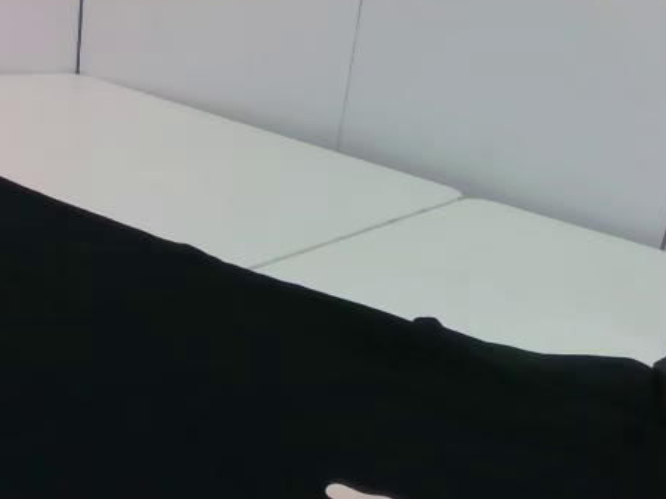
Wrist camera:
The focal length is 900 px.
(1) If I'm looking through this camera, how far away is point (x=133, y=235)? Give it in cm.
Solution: approximately 62.5 centimeters
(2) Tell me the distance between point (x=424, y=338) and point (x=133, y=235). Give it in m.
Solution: approximately 0.226 meters
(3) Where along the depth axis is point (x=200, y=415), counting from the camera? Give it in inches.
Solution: approximately 16.0 inches
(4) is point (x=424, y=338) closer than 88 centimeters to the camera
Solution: yes
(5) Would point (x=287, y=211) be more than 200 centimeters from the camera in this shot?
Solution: no
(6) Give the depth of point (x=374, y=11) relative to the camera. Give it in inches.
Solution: approximately 36.7 inches
